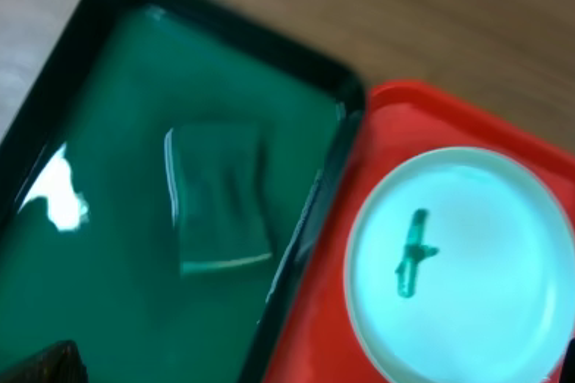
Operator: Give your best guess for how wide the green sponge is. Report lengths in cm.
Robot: Approx. 5.5 cm.
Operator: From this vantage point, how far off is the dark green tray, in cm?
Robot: Approx. 32.2 cm.
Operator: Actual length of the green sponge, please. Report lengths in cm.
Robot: Approx. 9.9 cm.
